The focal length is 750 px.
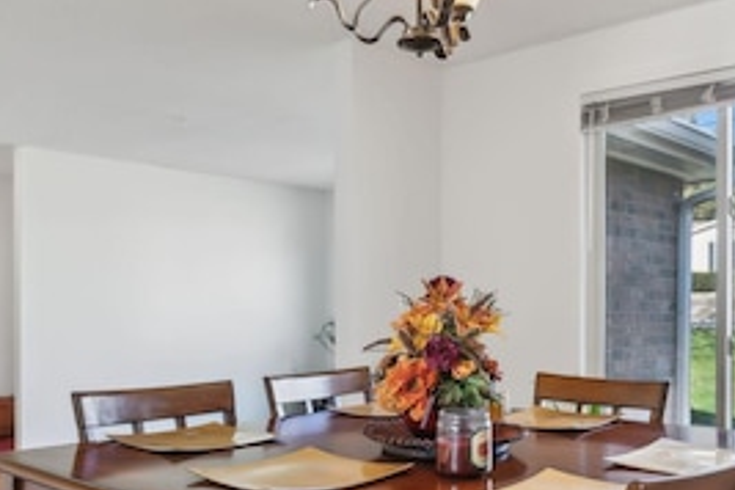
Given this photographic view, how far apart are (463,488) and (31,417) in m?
5.29

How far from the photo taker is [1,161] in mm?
6542

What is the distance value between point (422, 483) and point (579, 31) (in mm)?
2457

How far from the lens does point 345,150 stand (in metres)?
3.50

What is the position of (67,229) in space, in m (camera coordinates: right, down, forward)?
(-2.24, -0.07, 6.23)

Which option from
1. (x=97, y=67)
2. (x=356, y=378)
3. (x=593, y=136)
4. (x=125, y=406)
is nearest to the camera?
(x=125, y=406)

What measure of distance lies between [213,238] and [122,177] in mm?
958

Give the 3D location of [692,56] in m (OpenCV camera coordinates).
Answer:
(1.29, -0.73, 2.87)

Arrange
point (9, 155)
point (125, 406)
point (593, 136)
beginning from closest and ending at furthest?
point (125, 406) → point (593, 136) → point (9, 155)

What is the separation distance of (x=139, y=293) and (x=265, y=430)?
495cm

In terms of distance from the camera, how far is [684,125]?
304 cm

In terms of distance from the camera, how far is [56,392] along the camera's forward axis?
600 centimetres

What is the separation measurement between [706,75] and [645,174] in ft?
1.72

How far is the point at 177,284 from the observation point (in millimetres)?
6905

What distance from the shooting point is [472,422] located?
1.42 meters

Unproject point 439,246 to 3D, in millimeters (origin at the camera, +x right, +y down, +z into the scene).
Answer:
(382, 21, 3741)

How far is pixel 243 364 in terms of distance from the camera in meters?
7.29

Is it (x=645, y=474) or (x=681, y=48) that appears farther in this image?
(x=681, y=48)

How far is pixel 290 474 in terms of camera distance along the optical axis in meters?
1.43

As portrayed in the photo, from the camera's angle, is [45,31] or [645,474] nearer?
[645,474]

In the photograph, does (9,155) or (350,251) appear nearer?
(350,251)

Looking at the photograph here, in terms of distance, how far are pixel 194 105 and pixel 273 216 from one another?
115 inches

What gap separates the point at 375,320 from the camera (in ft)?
11.3
